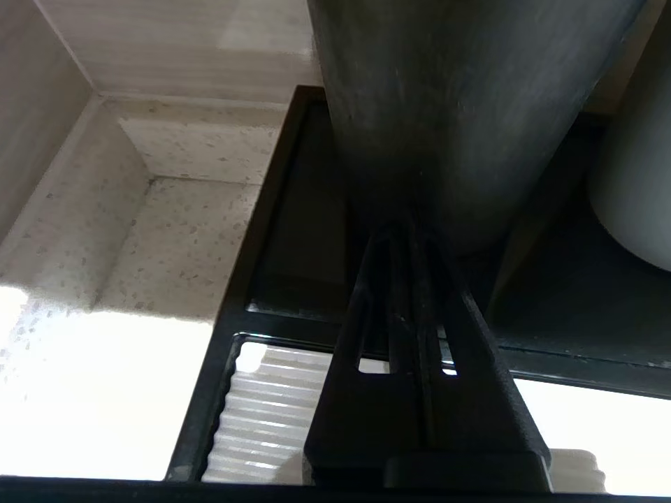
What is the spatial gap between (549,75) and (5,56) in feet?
0.643

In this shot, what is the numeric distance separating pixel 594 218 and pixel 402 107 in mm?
88

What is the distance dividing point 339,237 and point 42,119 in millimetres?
144

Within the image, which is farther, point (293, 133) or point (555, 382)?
point (293, 133)

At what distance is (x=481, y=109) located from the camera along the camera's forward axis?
0.088 metres

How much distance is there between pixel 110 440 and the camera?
0.608ft

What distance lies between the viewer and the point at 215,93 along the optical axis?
21.5 centimetres

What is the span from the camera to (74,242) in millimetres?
202

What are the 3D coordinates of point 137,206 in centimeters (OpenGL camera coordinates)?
(-10.3, 2.4, -24.3)

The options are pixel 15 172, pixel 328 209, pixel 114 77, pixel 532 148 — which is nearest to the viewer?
pixel 532 148

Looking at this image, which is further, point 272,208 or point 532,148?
point 272,208

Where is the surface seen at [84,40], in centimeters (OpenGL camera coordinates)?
(-10.7, 9.0, -20.2)

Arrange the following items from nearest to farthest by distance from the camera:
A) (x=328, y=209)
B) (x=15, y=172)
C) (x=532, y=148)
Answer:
(x=532, y=148), (x=328, y=209), (x=15, y=172)

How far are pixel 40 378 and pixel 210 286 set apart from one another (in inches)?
2.94

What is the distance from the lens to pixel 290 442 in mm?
116

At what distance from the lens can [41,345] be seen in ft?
0.617

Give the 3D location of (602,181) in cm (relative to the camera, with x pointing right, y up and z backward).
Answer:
(8.4, 2.2, -13.6)

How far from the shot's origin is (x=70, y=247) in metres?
0.200

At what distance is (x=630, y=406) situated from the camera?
112 millimetres

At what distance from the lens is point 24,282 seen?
18.2 centimetres

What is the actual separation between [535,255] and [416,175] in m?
0.055

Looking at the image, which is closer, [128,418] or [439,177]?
[439,177]

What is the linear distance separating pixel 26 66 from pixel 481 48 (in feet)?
0.621
